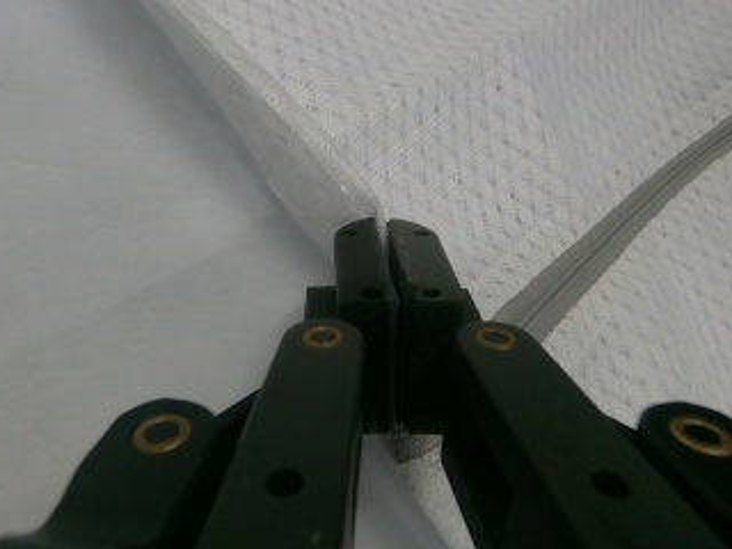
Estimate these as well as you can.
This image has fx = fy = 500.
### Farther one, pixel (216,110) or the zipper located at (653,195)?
The zipper located at (653,195), I'd say.

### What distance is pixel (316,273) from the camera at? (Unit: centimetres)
It's about 10.4 centimetres away.

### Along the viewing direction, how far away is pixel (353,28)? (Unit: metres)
Around 0.149 metres.

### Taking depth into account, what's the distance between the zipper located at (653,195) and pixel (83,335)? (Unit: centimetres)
Best guess: 18.2 centimetres.

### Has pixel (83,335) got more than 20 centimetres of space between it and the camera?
No

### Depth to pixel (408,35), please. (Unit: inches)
Estimated at 6.1 inches.

